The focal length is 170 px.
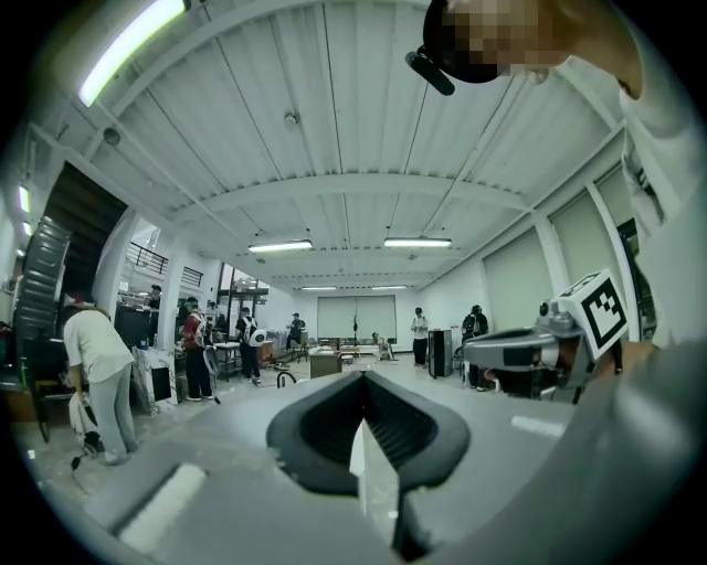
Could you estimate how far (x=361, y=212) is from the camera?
2.365 m

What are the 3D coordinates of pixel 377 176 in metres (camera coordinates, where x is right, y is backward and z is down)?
(0.230, -1.656, -1.226)

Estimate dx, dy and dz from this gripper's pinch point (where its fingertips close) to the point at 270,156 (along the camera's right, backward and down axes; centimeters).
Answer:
(-89.3, -123.2, -138.5)

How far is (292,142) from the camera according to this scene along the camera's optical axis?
1.242m

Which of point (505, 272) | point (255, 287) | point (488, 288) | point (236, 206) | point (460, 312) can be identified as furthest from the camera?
point (255, 287)

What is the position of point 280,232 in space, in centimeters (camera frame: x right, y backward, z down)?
(-137.2, -276.2, -96.0)

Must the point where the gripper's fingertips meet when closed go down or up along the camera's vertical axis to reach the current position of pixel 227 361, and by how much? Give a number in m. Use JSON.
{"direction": "down", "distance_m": 1.524}

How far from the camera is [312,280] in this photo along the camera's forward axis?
440.5 cm

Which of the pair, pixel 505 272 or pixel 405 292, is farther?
pixel 405 292

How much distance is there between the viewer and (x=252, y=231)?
2.631m

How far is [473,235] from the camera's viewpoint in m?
2.780

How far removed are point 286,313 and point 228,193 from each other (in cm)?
364.7

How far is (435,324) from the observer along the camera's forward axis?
454.5 cm

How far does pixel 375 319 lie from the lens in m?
4.526

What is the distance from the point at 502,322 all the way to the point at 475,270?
4.068 feet

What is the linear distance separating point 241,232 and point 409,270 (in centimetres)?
400.8

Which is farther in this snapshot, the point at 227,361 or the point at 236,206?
the point at 227,361

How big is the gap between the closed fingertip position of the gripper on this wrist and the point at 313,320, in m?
4.764

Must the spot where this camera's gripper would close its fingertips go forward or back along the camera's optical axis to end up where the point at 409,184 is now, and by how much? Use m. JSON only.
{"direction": "forward", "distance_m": 1.541}

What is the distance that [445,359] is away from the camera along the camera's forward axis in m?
3.079

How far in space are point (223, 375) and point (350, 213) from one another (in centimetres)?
404.7

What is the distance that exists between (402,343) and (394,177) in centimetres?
407.9

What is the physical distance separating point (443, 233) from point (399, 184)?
161.5cm

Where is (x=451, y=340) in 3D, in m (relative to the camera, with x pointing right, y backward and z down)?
(2.082, -3.291, 1.209)

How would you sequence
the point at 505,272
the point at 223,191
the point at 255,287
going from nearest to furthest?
the point at 223,191, the point at 505,272, the point at 255,287

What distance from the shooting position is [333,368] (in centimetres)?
254.2

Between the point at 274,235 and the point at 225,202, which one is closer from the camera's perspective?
the point at 225,202
